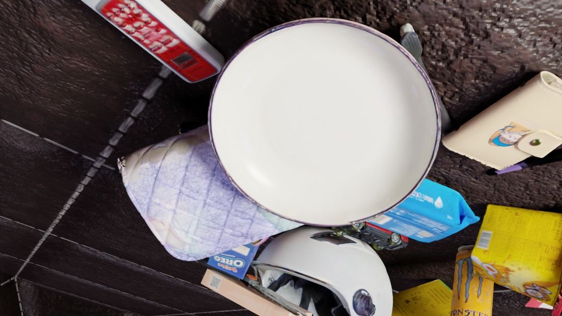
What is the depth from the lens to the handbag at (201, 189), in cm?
50.5
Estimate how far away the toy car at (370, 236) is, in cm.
68.9
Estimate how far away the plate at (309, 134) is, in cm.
40.6
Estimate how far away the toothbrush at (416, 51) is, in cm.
42.5
